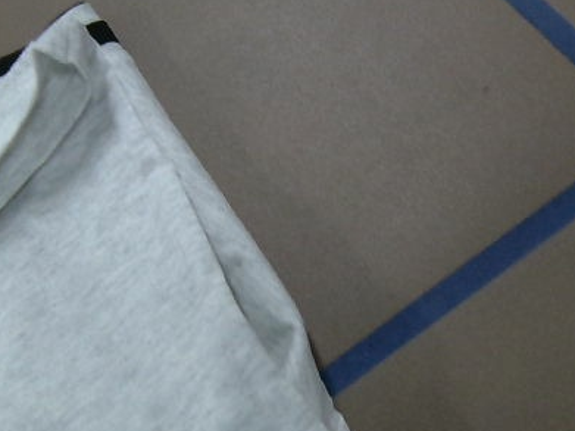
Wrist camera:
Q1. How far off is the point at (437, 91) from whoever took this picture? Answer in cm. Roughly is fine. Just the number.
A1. 25

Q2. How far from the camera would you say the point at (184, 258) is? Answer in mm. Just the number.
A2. 238

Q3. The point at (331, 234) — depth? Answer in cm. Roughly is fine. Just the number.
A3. 24

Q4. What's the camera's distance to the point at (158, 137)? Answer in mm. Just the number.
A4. 259

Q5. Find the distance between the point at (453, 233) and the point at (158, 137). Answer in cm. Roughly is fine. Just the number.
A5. 11

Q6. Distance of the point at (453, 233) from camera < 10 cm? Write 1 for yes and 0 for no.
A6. 0

